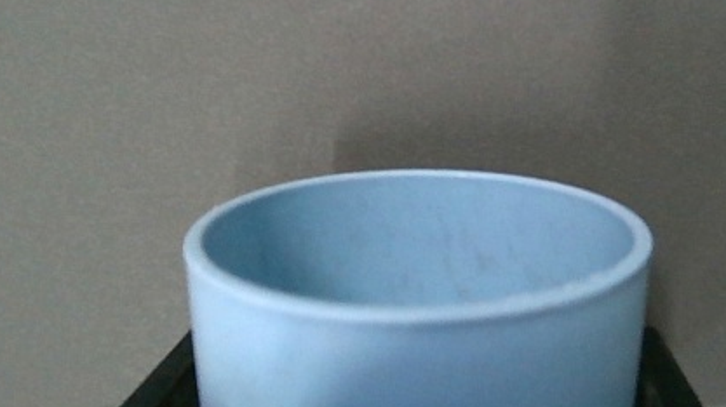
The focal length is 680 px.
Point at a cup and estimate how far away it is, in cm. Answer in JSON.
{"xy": [418, 336], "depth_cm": 9.1}
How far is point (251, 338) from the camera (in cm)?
9.7
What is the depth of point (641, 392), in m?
0.127
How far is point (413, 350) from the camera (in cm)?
9.1
